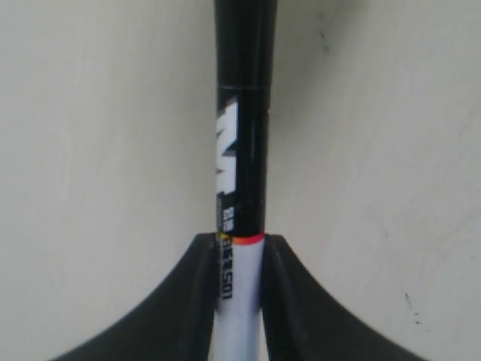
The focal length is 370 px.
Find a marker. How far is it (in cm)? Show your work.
Pixel: (242, 150)
Opposite edges: (216, 180), (266, 180)
Span in pixels = 266 - 216 = 50 px
Actual span ≈ 1.3 cm
Distance = focal length × actual span / span in pixels = 370 × 1.3 / 50 = 9.6 cm
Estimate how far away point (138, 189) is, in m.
0.16
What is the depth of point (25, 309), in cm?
19.8
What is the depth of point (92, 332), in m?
0.20
